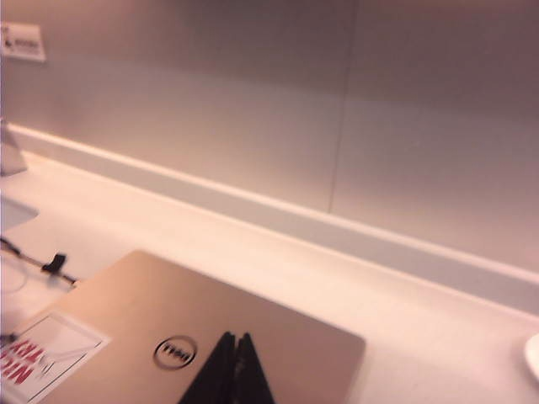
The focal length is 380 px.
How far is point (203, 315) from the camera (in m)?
0.422
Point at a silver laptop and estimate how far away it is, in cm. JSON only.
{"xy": [156, 316], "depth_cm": 41.8}
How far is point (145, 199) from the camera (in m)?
0.696
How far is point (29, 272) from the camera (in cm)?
50.2
